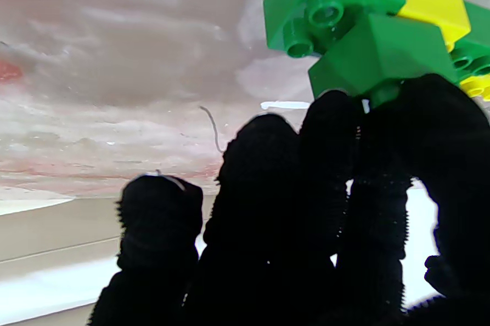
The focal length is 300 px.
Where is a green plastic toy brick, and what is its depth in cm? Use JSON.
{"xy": [482, 47], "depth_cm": 10.9}
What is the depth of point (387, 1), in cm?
8.6
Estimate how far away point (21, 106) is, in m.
0.160
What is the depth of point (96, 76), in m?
0.140
